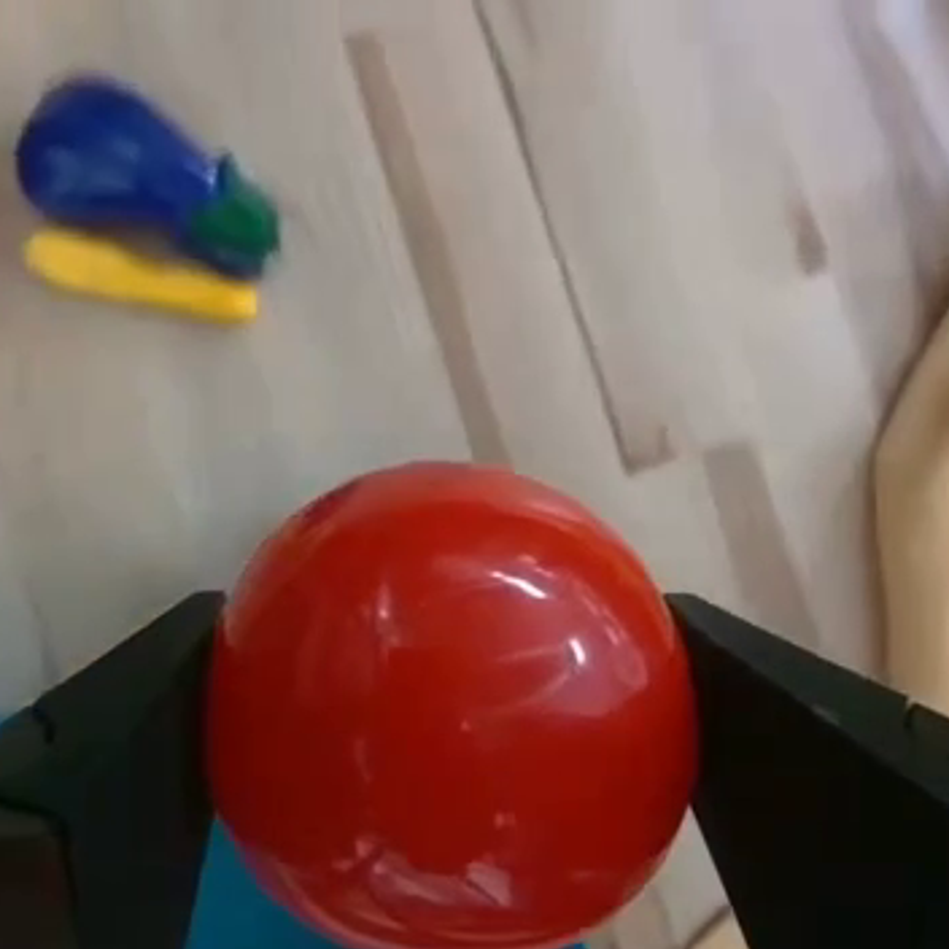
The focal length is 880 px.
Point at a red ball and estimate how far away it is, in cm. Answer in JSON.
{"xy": [454, 715], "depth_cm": 7.9}
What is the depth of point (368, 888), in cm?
8.3
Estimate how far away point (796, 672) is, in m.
0.08
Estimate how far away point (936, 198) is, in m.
0.29
